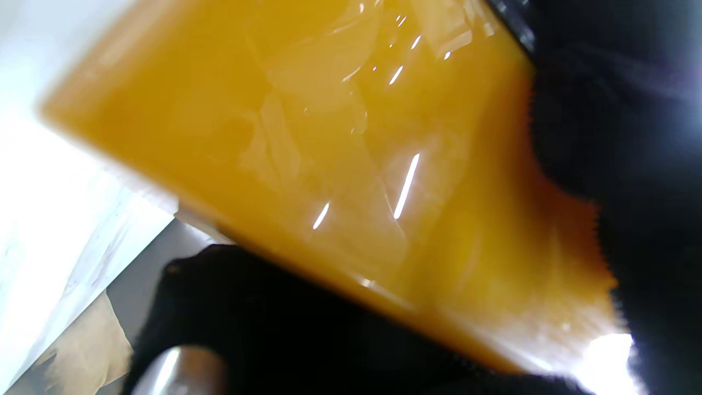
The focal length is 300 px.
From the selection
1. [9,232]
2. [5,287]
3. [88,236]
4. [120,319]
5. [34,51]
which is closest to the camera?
[34,51]

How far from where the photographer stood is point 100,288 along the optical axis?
0.538m

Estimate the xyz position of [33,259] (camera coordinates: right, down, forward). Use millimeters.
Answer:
(-325, 63, 301)

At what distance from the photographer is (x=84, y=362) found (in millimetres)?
552

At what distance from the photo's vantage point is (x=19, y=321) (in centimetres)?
37.5

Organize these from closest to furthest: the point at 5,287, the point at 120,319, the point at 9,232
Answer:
1. the point at 9,232
2. the point at 5,287
3. the point at 120,319

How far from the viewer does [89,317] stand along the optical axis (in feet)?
1.837

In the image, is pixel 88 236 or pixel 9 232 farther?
pixel 88 236

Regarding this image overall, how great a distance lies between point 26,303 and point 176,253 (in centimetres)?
23.9

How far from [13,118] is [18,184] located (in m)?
0.069

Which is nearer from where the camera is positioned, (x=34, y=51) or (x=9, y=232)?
(x=34, y=51)

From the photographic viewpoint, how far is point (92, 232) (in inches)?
14.35

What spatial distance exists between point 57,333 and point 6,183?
49.7 cm

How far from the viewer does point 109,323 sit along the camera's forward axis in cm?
56.3

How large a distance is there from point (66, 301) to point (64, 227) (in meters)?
0.239

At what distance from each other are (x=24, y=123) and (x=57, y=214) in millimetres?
134

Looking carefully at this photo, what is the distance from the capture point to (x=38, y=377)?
540 millimetres

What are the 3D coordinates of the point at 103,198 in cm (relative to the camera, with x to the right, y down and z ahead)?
(-27.0, 0.0, 32.7)

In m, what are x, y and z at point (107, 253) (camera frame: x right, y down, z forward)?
(-0.365, 0.082, 0.447)

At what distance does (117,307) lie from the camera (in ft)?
1.861

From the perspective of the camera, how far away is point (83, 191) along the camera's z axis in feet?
0.945
